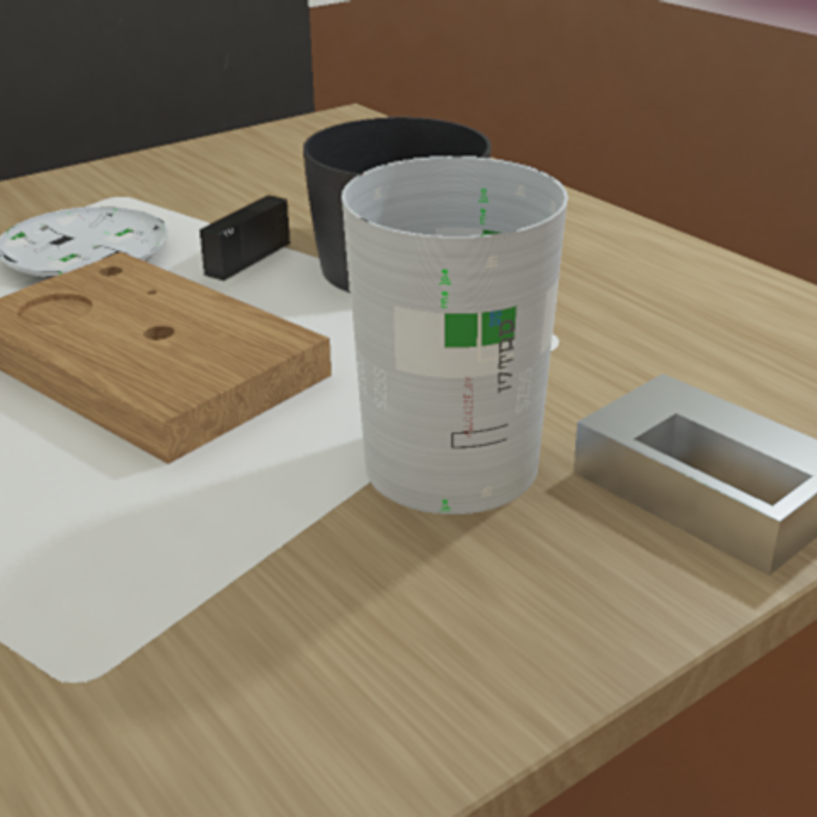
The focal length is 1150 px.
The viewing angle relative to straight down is 59 deg.
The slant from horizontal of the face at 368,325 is 87 deg.
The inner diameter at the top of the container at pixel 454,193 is 4.4 in.
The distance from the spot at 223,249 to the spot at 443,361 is 13.8 in.
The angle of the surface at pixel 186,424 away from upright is 0 deg.
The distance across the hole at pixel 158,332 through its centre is 0.8 in.
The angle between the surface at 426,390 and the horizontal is 88 deg.
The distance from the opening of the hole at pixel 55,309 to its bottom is 0.2 in.
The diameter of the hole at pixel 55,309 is 1.9 in.
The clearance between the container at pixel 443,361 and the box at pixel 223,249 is 9.8 in.
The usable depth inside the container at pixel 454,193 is 6.3 in.
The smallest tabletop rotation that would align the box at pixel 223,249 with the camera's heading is 32 deg.
